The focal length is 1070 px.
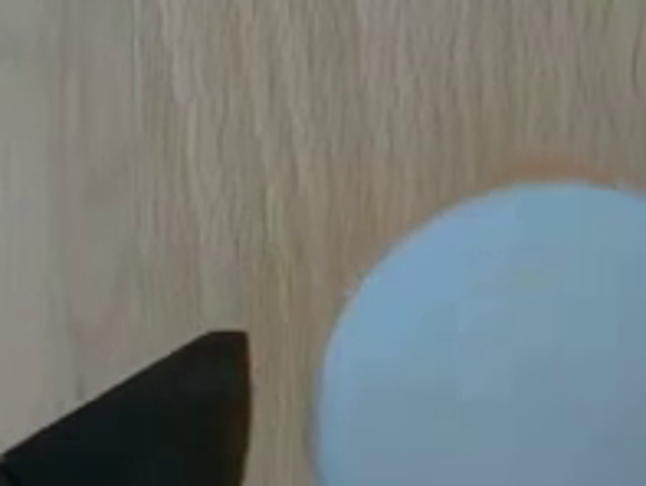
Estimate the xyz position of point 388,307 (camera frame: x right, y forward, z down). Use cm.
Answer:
(0.6, 8.8, 0.5)

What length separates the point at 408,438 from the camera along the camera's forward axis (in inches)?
3.44

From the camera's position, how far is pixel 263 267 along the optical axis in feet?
0.54

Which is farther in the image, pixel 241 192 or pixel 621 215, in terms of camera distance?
pixel 241 192

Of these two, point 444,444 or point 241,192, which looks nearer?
point 444,444

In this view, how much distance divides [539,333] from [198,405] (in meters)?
0.03

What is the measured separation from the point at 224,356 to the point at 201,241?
0.06 m

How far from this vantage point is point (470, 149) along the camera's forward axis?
0.16 m

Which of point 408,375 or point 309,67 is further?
point 309,67

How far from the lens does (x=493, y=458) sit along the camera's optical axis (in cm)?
8.7

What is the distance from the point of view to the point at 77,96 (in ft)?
0.70

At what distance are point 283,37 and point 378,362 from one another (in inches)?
3.36

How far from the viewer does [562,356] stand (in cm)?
8.6

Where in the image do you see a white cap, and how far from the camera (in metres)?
[562,428], 0.086 metres

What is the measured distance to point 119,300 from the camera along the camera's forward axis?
0.21 metres

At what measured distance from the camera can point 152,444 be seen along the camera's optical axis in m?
0.08

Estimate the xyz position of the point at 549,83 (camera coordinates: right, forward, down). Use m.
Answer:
(0.034, 0.157, -0.024)

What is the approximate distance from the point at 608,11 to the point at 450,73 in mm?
25
